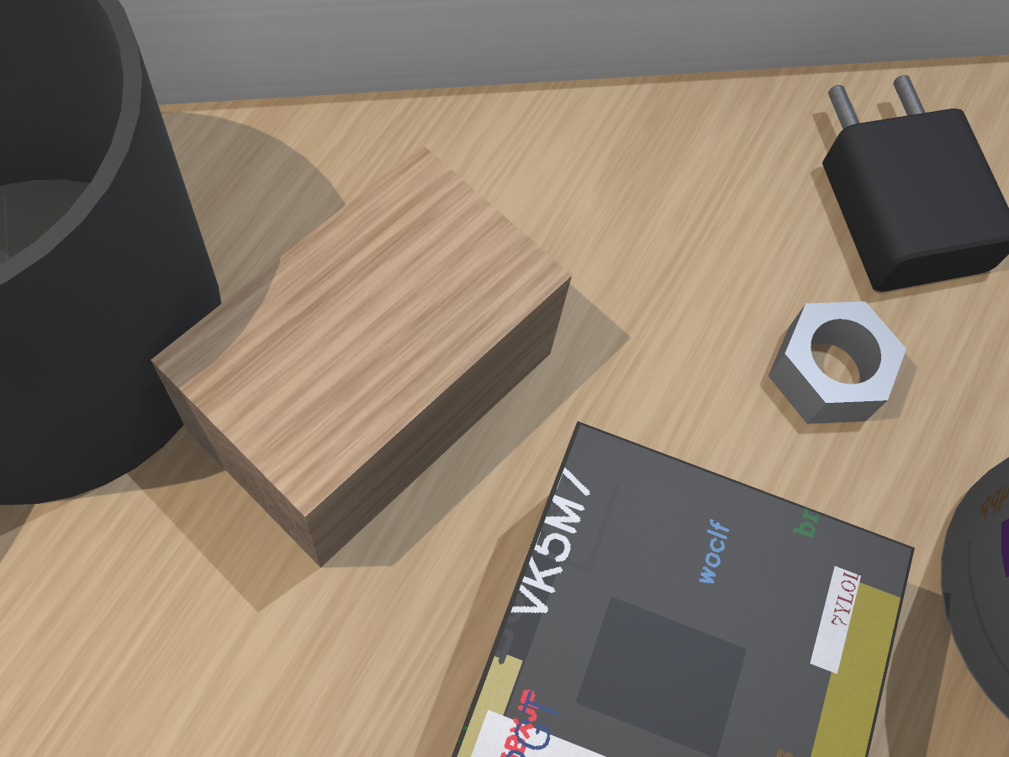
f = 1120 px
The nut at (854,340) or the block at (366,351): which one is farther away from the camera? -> the nut
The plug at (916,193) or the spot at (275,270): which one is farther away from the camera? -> the plug at (916,193)
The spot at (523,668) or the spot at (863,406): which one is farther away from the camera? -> the spot at (863,406)
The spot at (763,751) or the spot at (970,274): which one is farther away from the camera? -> the spot at (970,274)
